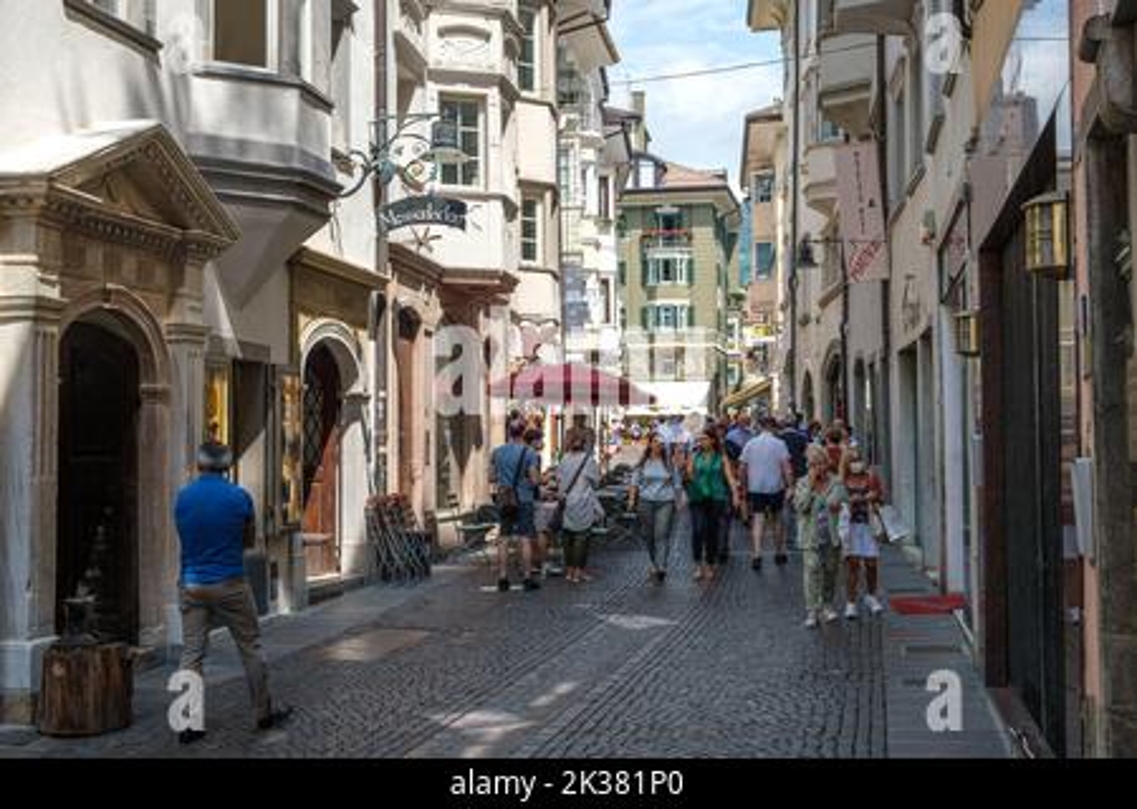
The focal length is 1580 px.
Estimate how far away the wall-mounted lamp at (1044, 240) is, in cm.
666.8
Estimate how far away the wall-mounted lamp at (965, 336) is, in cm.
1152.3
